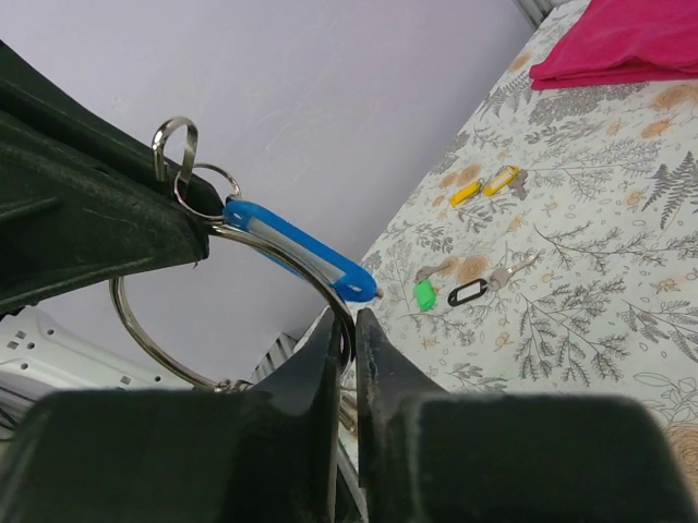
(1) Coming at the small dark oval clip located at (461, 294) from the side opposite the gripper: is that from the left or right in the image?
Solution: Right
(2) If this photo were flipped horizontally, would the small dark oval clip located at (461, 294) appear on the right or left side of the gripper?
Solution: Left
